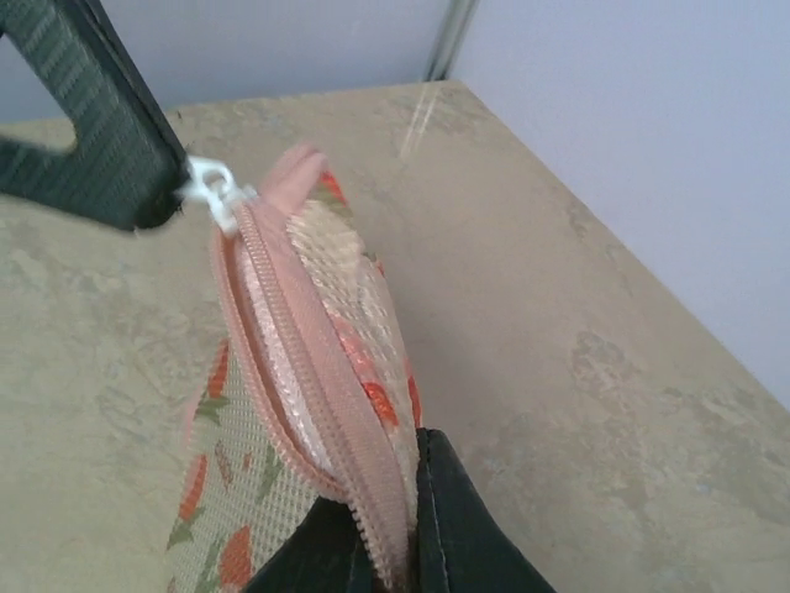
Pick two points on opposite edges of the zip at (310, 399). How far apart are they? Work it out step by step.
Real size ≈ 1.7 cm
Endpoints: (262, 422), (356, 378)
Apparent size = √((356 − 262)² + (422 − 378)²) = 104 px
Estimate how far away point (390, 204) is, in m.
0.55
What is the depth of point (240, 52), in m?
0.58
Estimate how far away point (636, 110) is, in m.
0.57
